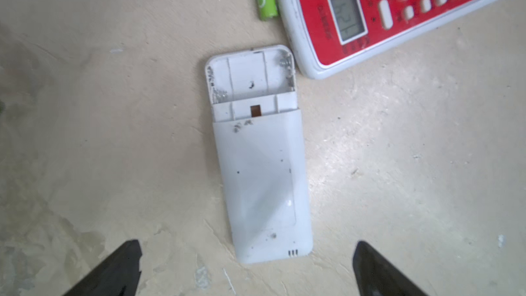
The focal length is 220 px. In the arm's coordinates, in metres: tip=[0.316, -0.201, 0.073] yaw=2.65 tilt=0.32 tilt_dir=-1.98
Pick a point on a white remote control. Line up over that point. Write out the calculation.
White remote control: at (259, 169)
Spot straight below the gripper: (245, 203)
Gap right in the image: about 0.009 m
Gap up in the image: about 0.021 m
Image right, in the arm's axes = (cos(yaw), sin(yaw)) = (cos(2.65), sin(2.65)) = (-0.882, 0.472)
Image up, in the arm's axes = (-sin(yaw), cos(yaw)) = (-0.472, -0.882)
Move = gap right * image right + gap up * image up = 0.009 * (-0.882, 0.472) + 0.021 * (-0.472, -0.882) = (-0.018, -0.014) m
New position = tip + move = (0.316, -0.201) + (-0.018, -0.014) = (0.298, -0.215) m
Length of the move = sqrt((-0.018)^2 + (-0.014)^2) = 0.023 m
Already lined up (within 0.02 m)? 0.023 >= 0.02, so no
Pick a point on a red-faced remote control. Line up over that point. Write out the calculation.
Red-faced remote control: at (402, 0)
Spot straight below the gripper: (245, 203)
Gap right in the image: about 0.086 m
Gap up in the image: about 0.111 m
Image right, in the arm's axes = (cos(yaw), sin(yaw)) = (cos(2.65), sin(2.65)) = (-0.882, 0.472)
Image up, in the arm's axes = (-sin(yaw), cos(yaw)) = (-0.472, -0.882)
Move = gap right * image right + gap up * image up = 0.086 * (-0.882, 0.472) + 0.111 * (-0.472, -0.882) = (-0.128, -0.057) m
New position = tip + move = (0.316, -0.201) + (-0.128, -0.057) = (0.188, -0.258) m
Length of the move = sqrt((-0.128)^2 + (-0.057)^2) = 0.140 m
Already lined up (within 0.02 m)? 0.140 >= 0.02, so no
